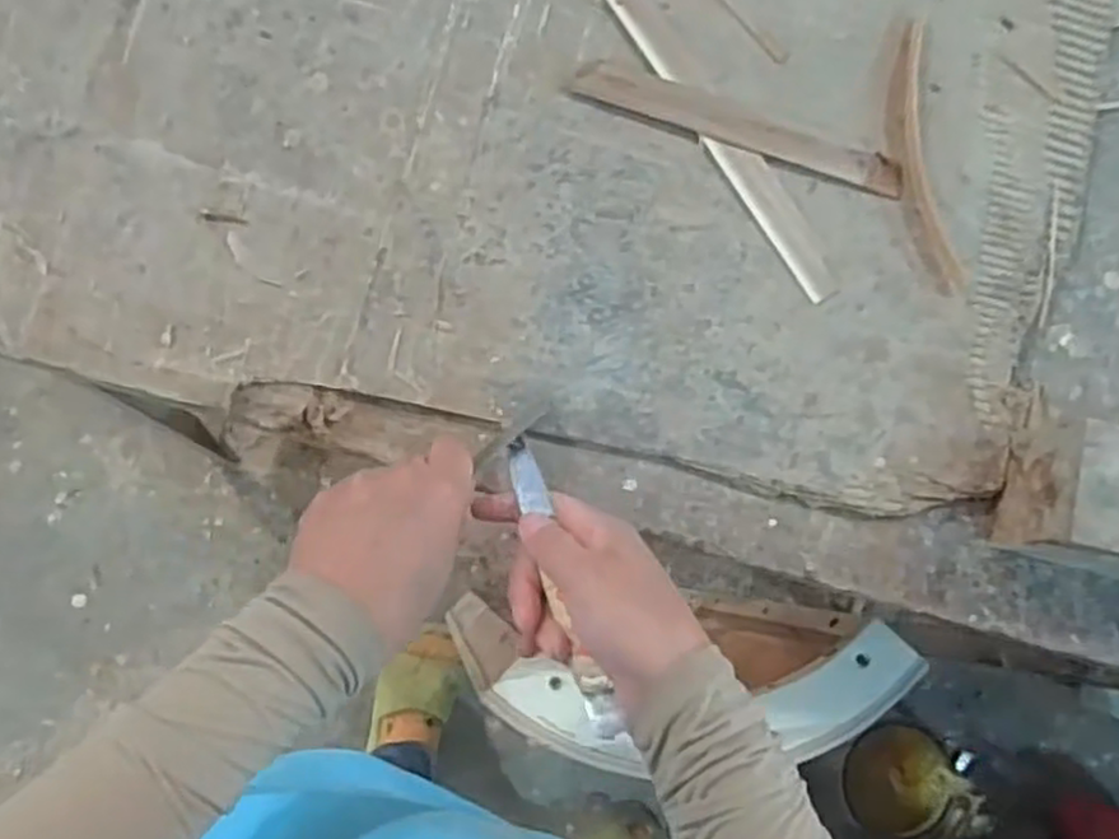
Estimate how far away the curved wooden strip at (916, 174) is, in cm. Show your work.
Endpoints: (904, 23), (946, 293)
Actual span ~ 15.8 cm
Apparent span = sqrt((946 - 904)**2 + (293 - 23)**2) = 273 px
Focal length ~ 880 px
Depth = focal length * actual span / apparent span = 880 * 15.8 / 273 = 50.9 cm
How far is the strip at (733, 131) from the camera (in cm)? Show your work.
Endpoints: (575, 74), (900, 179)
Actual span ~ 19.2 cm
Apparent span = sqrt((900 - 575)**2 + (179 - 74)**2) = 342 px
Depth = focal length * actual span / apparent span = 880 * 19.2 / 342 = 49.4 cm
